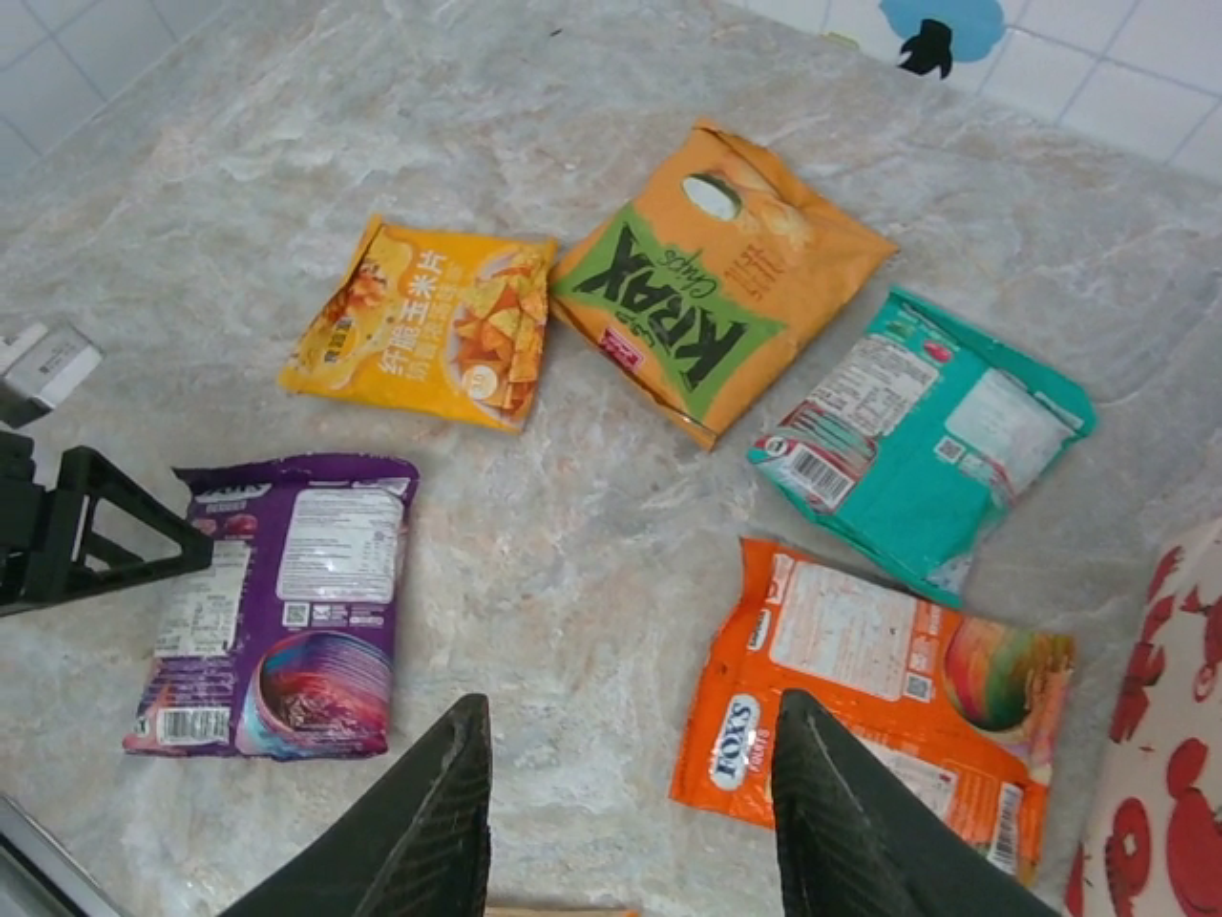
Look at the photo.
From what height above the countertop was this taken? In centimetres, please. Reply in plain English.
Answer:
It's 39.6 cm up.
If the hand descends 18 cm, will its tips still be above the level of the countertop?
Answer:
yep
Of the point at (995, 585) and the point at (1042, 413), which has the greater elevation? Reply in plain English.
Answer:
It's the point at (1042, 413).
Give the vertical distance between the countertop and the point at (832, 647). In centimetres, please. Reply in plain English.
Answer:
It's 2.8 cm up.
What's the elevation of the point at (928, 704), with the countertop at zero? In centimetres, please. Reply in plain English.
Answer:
Its height is 3.0 cm.
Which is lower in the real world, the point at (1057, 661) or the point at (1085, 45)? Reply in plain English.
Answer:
It's the point at (1057, 661).
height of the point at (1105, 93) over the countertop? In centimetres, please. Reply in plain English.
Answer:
Its height is 1.6 cm.
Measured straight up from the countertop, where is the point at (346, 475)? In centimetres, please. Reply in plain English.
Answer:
Its height is 2.4 cm.
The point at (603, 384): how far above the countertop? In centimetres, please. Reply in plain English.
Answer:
It's 0.0 cm up.
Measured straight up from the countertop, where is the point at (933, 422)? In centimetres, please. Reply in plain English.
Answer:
It's 3.3 cm up.
